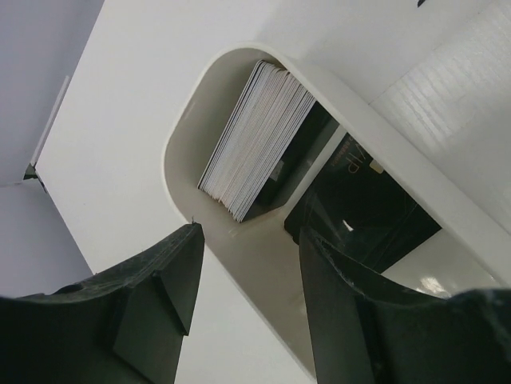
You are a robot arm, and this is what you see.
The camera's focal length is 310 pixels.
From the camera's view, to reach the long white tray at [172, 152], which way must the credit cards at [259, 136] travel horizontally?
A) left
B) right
A) left

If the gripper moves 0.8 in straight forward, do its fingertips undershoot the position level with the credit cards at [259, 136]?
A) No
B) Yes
B) Yes

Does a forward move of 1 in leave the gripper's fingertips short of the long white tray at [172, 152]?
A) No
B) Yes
B) Yes

